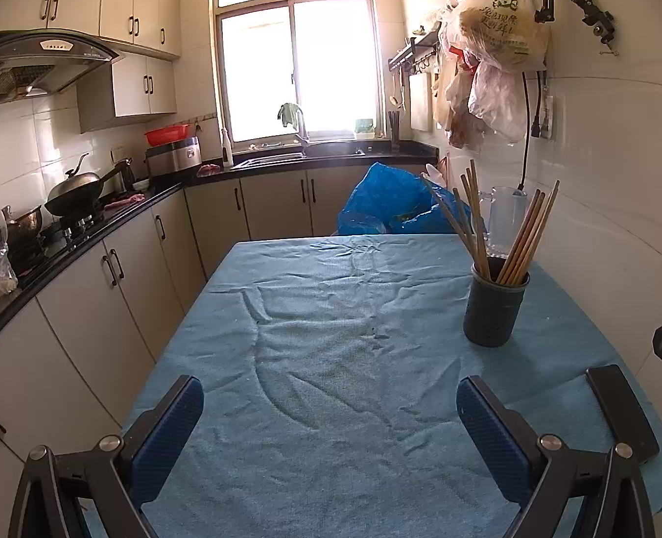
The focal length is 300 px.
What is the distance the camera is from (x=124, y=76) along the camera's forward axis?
44.43 inches

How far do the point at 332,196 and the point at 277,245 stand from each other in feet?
3.196

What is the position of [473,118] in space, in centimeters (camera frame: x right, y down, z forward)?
(53.3, -57.9, 94.6)

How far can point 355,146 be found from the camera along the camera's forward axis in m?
1.657

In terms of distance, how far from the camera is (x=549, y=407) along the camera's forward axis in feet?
0.836

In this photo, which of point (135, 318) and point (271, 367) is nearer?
point (271, 367)

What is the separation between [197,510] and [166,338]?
1341 mm

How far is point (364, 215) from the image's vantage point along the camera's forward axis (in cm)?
92.7

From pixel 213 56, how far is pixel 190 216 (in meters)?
1.228

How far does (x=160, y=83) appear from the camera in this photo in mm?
1530

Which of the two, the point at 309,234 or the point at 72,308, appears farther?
the point at 309,234

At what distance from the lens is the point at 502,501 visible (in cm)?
17.5

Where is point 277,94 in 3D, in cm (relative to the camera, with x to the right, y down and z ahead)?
(-38.5, -127.6, 190.4)

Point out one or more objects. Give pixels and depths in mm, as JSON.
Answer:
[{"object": "blue plastic bag", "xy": [392, 203], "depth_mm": 962}, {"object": "blue tablecloth", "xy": [334, 384], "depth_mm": 331}, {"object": "dark round holder", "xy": [495, 306], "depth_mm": 334}]

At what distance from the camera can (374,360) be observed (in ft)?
1.192

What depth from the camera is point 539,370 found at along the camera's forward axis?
1.018ft

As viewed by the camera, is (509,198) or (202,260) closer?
(509,198)

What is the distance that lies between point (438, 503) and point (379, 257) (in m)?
0.478
